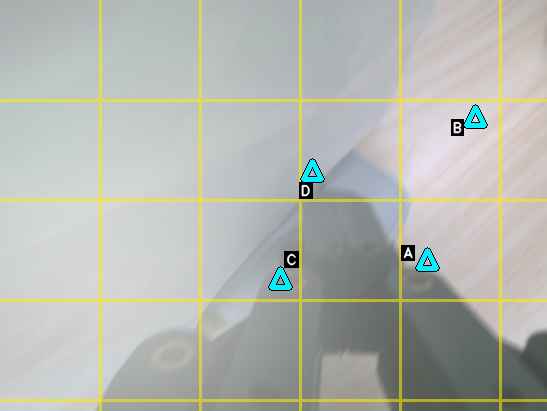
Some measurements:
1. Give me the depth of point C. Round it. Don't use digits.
Three inches.
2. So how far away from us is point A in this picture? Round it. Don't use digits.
Five inches.
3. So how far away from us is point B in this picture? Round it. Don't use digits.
Six inches.
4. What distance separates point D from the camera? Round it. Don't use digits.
Three inches.
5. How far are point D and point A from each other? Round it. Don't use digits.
Two inches.
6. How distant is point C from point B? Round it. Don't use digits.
Five inches.
